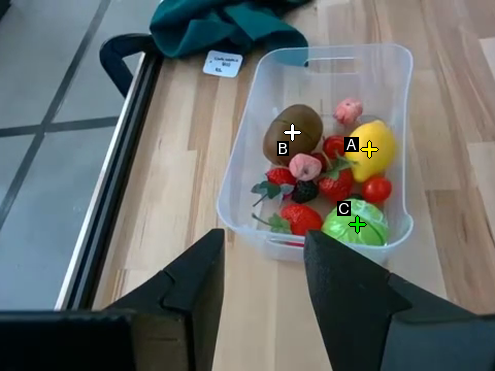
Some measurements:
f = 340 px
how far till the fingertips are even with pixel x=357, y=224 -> Roughly 123 millimeters.
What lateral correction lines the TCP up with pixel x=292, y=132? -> 37 millimeters to the right, approximately.
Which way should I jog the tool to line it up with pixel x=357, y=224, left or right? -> For pixel x=357, y=224, it's right.
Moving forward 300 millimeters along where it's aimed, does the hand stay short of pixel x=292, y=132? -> no
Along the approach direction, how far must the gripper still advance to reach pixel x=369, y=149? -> Around 186 millimeters to go.
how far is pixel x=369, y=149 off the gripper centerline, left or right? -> Approximately 101 millimeters to the right.
